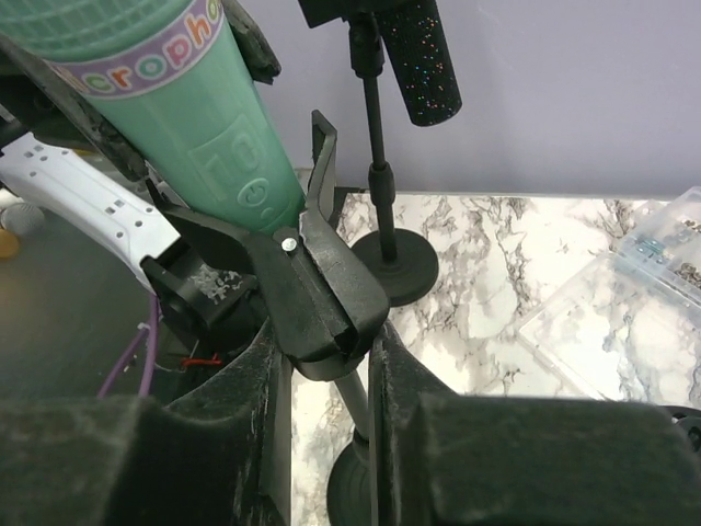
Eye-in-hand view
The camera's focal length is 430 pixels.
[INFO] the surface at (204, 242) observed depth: 12 cm.
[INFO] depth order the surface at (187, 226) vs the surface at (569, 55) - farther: The surface at (569, 55).
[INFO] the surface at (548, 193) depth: 59 cm.
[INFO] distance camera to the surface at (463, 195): 57 cm.
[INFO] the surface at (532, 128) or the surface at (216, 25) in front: The surface at (216, 25).
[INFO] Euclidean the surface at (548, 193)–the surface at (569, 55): 19 cm.
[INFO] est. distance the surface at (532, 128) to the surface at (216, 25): 52 cm.
